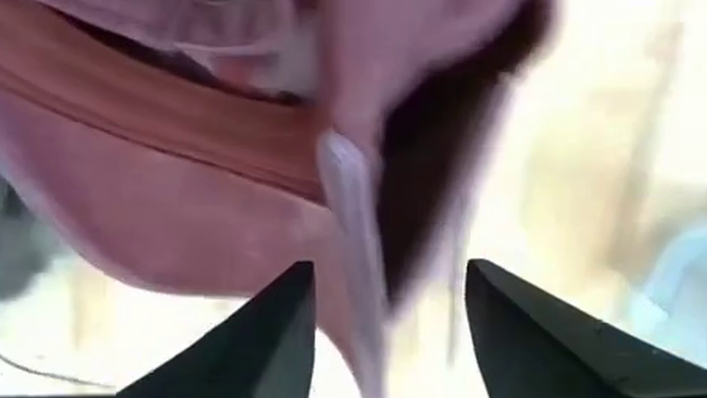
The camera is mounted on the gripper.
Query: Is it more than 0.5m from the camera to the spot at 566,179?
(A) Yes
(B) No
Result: B
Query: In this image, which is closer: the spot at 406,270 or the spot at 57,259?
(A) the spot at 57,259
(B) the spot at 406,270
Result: B
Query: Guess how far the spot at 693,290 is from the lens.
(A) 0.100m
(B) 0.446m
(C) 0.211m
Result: C
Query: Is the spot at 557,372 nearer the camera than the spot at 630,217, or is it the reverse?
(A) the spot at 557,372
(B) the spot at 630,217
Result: A
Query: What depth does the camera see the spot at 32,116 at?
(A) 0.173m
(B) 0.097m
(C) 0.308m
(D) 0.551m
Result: A
